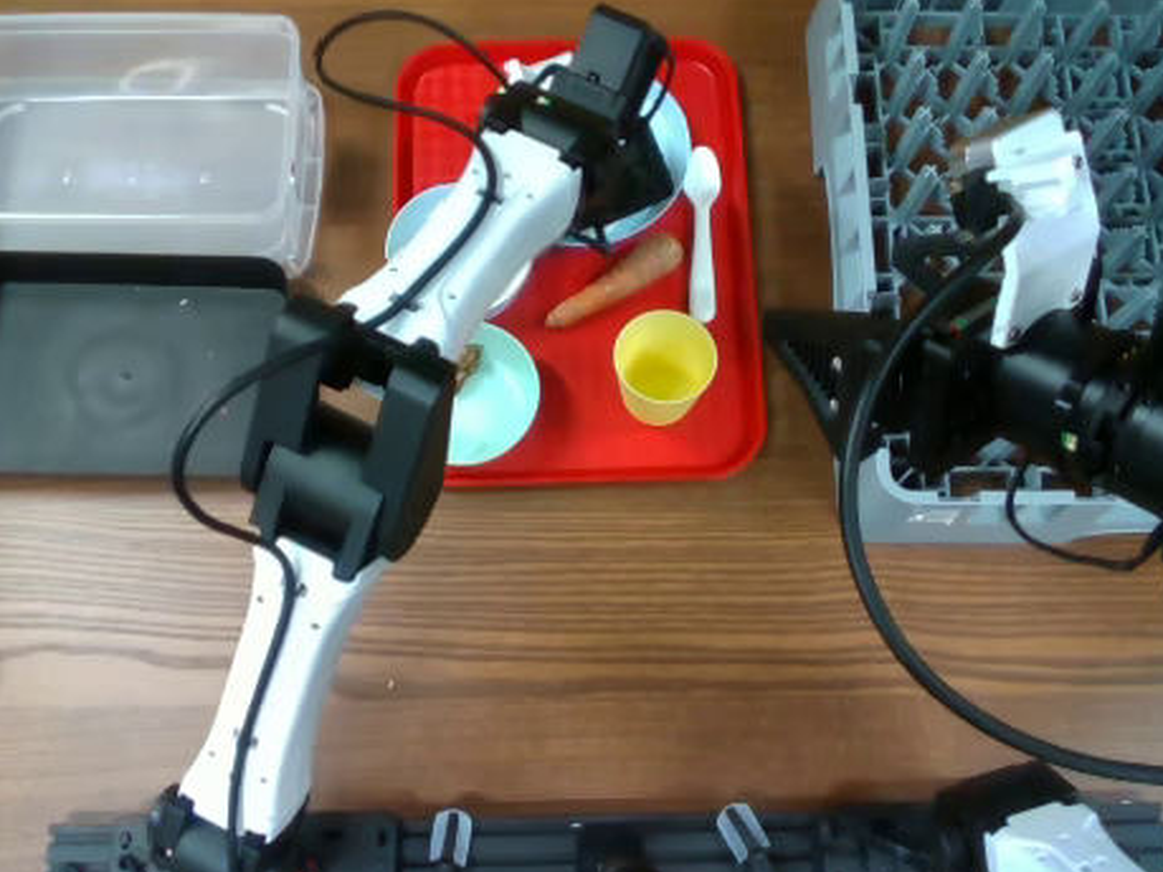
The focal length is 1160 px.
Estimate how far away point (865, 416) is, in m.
0.463
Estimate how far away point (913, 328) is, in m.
0.452
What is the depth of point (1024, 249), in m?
0.507
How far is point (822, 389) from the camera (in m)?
0.502
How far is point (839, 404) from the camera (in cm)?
49.8
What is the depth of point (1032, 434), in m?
0.451
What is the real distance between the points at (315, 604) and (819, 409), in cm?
28.6
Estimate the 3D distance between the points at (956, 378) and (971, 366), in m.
0.009
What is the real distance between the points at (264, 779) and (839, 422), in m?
0.392
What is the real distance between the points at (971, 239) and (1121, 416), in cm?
12.7
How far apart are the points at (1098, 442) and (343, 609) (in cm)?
38.6
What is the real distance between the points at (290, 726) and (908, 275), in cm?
41.1
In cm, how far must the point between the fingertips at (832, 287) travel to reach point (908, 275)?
4.6
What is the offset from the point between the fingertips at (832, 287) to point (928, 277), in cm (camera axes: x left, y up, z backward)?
-4.9, 0.6, -1.1
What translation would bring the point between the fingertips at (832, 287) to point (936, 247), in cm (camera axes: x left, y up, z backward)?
-4.8, 1.9, 0.2
